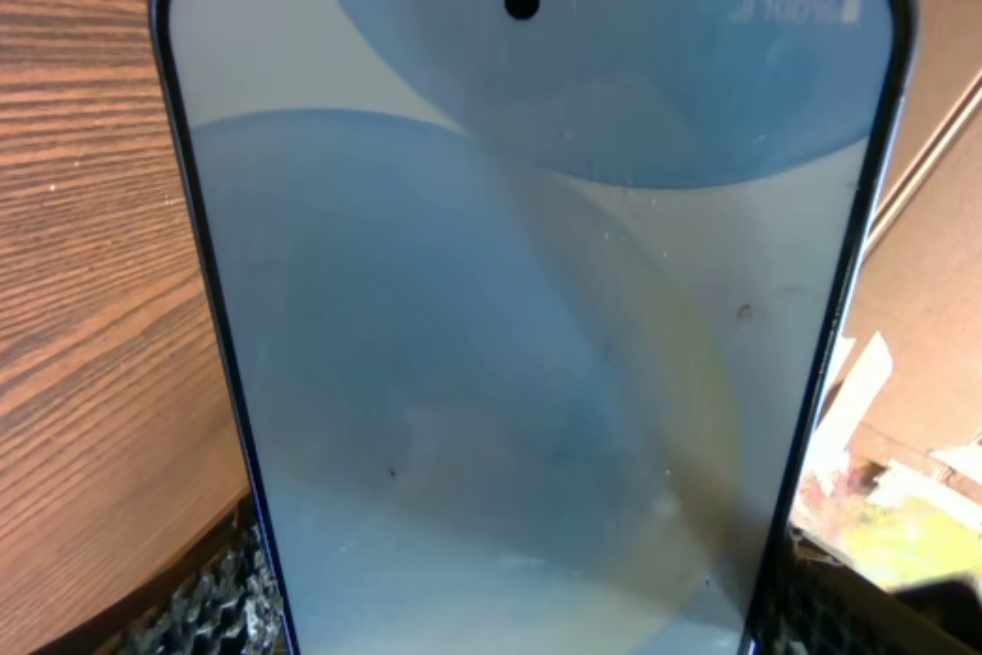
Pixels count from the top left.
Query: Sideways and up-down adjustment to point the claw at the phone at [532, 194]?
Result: 0.1 centimeters to the right, 5.7 centimeters up
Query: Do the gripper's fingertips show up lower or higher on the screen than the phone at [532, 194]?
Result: lower
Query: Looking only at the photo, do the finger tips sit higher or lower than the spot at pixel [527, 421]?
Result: lower
